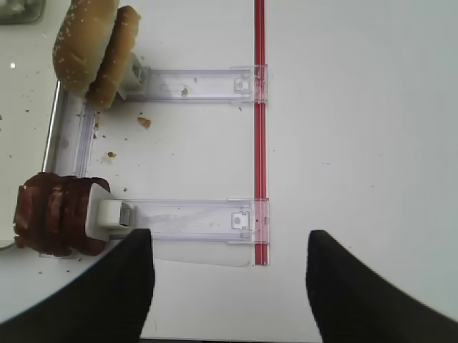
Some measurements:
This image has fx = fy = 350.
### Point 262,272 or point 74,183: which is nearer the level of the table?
Point 262,272 is lower.

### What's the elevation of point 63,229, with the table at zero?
It's 2.1 inches up.

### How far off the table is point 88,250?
It's 1.6 inches up.

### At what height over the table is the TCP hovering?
The tips are 7.1 inches up.

